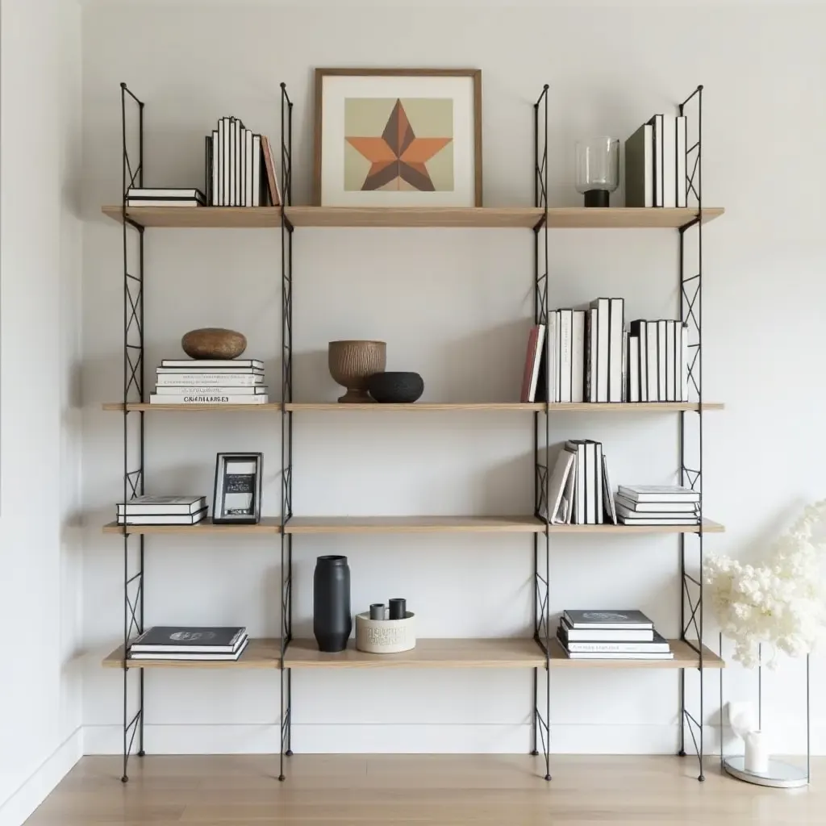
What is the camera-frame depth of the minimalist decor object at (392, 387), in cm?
271.3
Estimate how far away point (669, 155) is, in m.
2.725
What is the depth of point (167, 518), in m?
2.725
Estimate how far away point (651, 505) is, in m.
2.721
